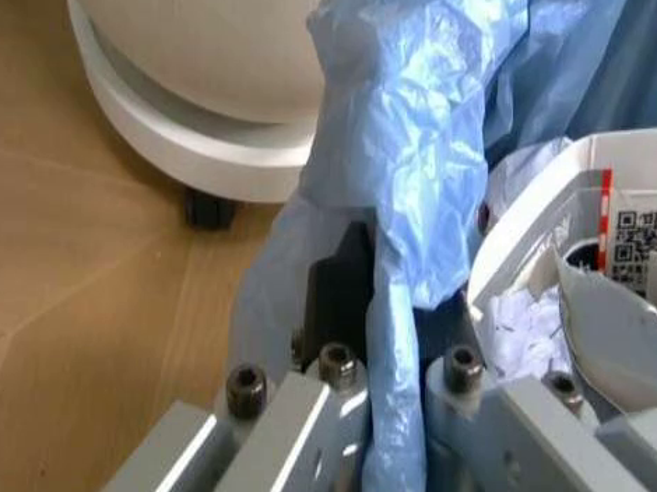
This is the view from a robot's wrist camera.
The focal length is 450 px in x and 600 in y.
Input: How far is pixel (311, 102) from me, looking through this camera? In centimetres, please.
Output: 34.8
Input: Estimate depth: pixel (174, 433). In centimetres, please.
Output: 7.9
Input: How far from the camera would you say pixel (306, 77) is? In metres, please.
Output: 0.324
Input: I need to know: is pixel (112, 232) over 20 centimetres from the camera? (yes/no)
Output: Yes.
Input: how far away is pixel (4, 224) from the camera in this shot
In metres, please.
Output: 0.454
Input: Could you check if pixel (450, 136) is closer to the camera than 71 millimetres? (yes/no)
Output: No.
